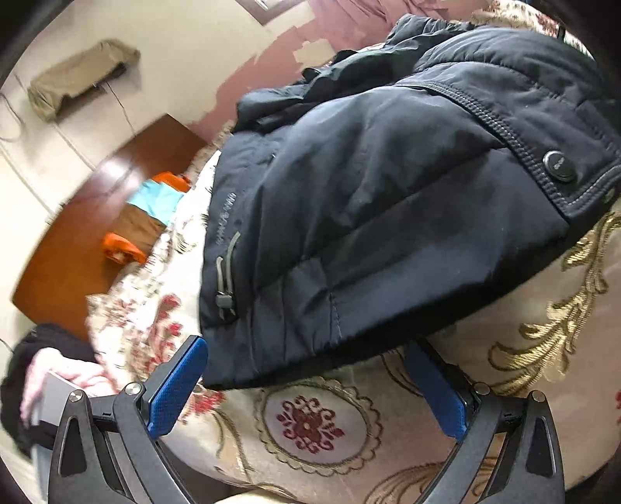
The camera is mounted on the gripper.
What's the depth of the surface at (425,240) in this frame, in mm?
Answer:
76
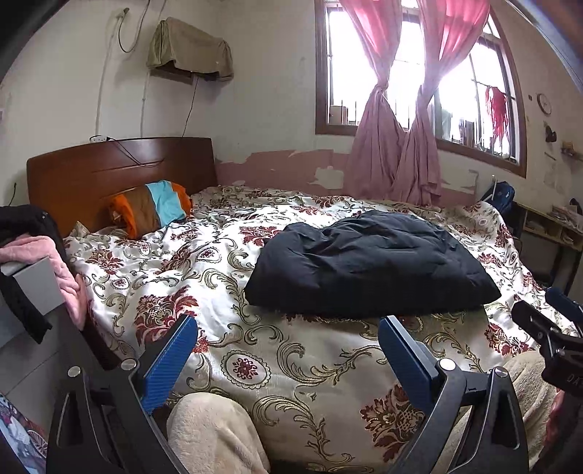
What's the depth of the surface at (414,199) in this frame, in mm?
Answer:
1322
